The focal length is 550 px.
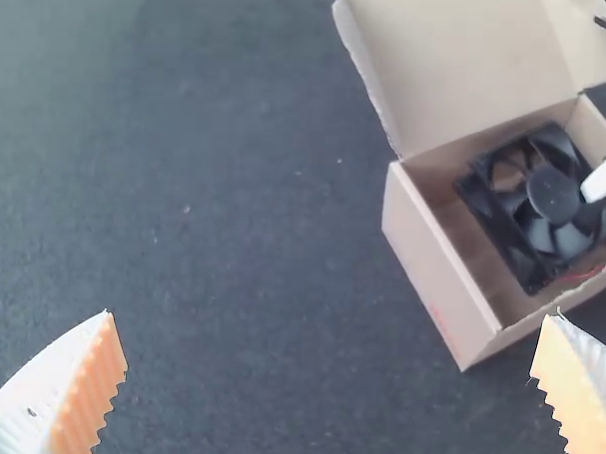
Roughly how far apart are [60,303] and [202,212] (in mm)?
141

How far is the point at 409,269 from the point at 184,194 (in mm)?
190

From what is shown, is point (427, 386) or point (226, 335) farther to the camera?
point (226, 335)

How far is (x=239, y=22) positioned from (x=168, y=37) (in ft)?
0.254

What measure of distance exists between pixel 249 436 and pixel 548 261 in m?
0.233

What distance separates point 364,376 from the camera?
1.199 feet

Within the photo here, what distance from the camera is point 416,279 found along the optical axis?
382mm

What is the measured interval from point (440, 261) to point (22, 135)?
0.425m

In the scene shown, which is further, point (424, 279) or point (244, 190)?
point (244, 190)

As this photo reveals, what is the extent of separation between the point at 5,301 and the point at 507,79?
1.424 feet

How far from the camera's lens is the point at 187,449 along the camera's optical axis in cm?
34.5

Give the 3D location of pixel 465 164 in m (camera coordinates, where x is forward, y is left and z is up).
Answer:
(0.369, -0.113, 0.044)

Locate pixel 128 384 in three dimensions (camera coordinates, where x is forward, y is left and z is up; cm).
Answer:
(36.8, 12.9, -11.4)

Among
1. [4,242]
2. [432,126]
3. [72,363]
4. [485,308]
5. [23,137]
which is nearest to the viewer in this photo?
[72,363]

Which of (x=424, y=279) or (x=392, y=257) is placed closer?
(x=424, y=279)

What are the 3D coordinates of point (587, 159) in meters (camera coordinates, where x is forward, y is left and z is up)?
(0.386, -0.226, 0.056)

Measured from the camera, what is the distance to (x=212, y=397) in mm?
363

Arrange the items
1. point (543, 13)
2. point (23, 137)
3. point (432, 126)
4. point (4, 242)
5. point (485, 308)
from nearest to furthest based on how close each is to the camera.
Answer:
point (485, 308) < point (432, 126) < point (543, 13) < point (4, 242) < point (23, 137)

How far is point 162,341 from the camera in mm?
383

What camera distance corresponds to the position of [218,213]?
0.431m

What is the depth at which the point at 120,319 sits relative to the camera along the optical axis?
392 mm

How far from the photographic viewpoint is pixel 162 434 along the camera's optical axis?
13.80 inches

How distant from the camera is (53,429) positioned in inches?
3.43
